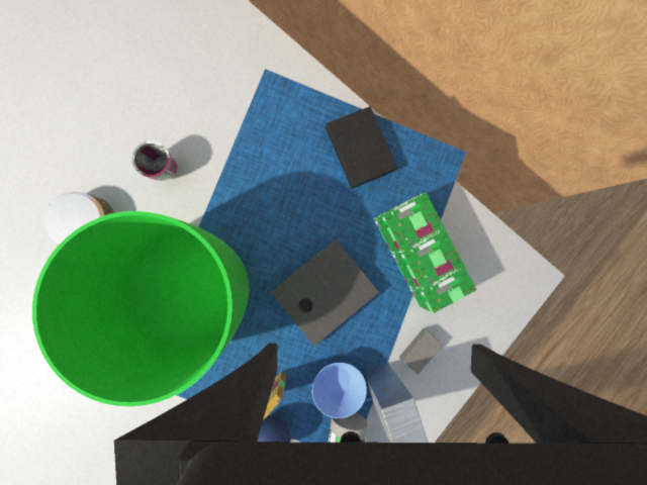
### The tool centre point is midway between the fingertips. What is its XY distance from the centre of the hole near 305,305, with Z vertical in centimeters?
~4.6 cm

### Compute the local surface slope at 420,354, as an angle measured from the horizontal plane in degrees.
~0°

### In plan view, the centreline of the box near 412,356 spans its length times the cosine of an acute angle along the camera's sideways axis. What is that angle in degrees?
~48°

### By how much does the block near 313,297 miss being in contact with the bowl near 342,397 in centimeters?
~3.4 cm

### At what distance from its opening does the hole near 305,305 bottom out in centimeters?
~1.7 cm

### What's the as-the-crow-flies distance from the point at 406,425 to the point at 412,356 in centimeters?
~12.0 cm

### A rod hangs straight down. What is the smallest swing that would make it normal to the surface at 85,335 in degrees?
~87°

